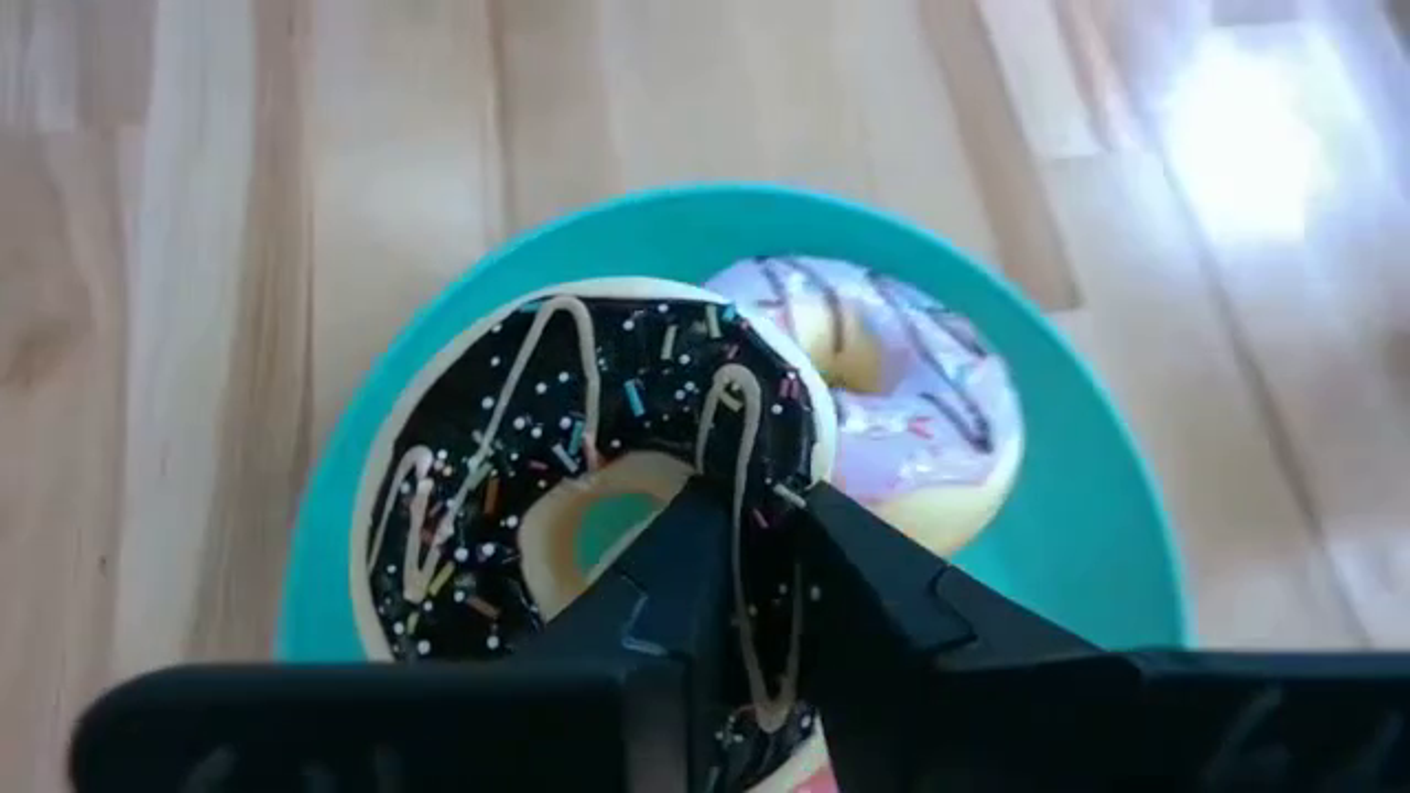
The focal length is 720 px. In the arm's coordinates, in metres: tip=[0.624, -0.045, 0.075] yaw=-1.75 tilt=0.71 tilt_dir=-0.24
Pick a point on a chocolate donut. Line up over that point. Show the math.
Chocolate donut: at (584, 518)
Where the gripper would land: (770, 518)
Error right in the image ≈ -0.028 m
Error up in the image ≈ 0.000 m
Image right, in the arm's axes = (cos(yaw), sin(yaw)) = (cos(-1.75), sin(-1.75)) = (-0.178, -0.984)
Image up, in the arm's axes = (-sin(yaw), cos(yaw)) = (0.984, -0.178)
Move = error right × image right + error up × image up = -0.028 × (-0.178, -0.984) + 0.000 × (0.984, -0.178) = (0.005, 0.028) m
Goal = tip + move = (0.624, -0.045) + (0.005, 0.028) = (0.629, -0.017) m
Length of the move = √(0.005² + 0.028²) = 0.028 m
Lined up to begin with (within 0.02 m)? 0.028 ≥ 0.02, so no
